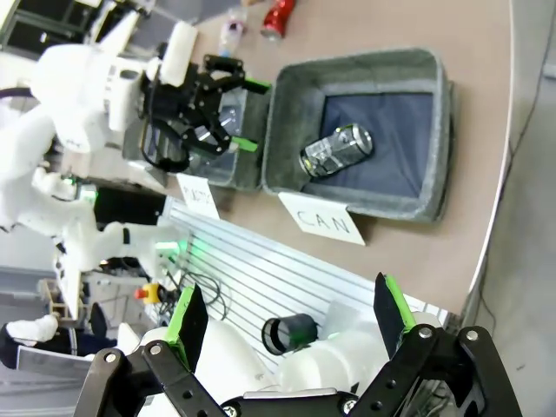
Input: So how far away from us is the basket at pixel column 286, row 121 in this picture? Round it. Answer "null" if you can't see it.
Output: 21 in
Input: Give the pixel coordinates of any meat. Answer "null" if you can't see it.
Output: null
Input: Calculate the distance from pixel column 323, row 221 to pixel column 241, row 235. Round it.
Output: 17 in
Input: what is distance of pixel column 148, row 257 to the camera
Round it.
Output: 40 in
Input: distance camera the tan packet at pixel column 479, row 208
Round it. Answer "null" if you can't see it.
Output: null
